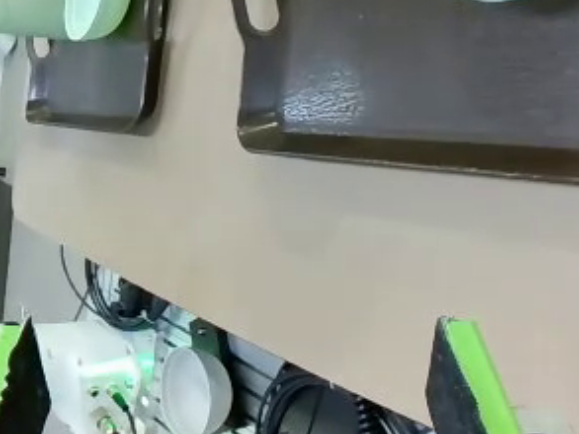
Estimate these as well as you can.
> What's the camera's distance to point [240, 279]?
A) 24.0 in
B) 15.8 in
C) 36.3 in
A
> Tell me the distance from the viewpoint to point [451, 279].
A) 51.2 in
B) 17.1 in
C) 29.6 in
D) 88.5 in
B
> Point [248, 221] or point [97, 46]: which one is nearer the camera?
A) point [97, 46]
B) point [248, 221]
B
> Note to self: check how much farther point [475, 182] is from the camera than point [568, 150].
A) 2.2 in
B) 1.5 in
A
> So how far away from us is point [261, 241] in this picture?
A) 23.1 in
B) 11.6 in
A
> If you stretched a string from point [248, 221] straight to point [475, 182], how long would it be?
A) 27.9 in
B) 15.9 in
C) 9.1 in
C
